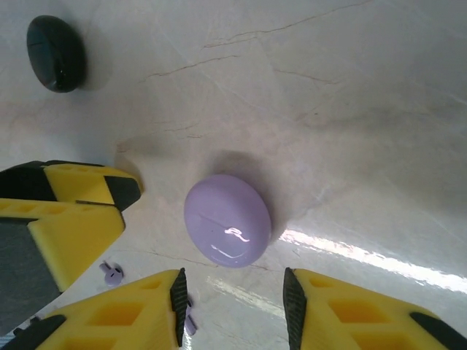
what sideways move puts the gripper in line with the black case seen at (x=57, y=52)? Should be 115 mm left.
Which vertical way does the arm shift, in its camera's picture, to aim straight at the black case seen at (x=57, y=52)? Up from the camera's view.
